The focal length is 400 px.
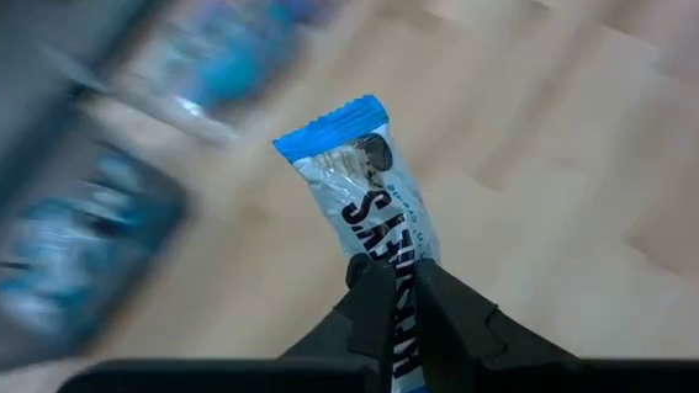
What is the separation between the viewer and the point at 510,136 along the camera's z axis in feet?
0.950

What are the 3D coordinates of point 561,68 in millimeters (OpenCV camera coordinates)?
(160, -96, 293)

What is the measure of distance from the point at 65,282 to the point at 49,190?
0.363ft

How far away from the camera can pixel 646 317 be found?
0.232 metres

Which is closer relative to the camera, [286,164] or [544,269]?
[544,269]

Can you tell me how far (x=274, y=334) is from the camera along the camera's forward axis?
0.977 ft

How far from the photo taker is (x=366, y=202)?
108mm

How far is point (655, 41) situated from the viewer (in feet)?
0.916

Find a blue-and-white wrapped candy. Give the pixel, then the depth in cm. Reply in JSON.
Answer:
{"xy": [361, 200], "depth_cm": 10.8}

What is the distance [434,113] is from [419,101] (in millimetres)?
17

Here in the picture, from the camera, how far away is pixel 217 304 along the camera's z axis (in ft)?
1.043

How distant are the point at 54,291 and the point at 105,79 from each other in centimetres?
22.3

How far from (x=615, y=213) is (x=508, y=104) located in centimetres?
10.8

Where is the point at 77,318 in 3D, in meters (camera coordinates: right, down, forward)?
(-0.218, 0.098, 0.325)

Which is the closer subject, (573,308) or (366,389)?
(366,389)

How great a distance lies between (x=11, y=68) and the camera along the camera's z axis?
0.468 meters

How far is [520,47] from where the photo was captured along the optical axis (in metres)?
0.308
